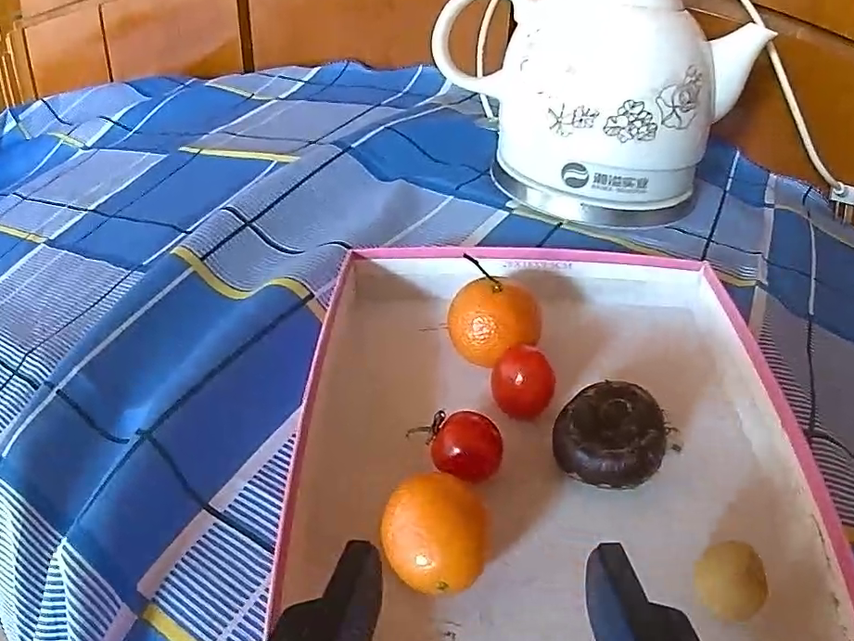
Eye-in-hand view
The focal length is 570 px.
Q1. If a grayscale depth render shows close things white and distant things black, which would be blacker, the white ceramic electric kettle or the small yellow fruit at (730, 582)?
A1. the white ceramic electric kettle

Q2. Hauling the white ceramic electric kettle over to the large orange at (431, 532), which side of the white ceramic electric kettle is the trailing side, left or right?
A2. right

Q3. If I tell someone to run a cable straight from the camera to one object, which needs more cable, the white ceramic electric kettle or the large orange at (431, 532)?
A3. the white ceramic electric kettle

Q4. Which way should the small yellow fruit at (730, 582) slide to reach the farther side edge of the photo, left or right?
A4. left

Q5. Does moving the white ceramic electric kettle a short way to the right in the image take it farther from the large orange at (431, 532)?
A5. yes

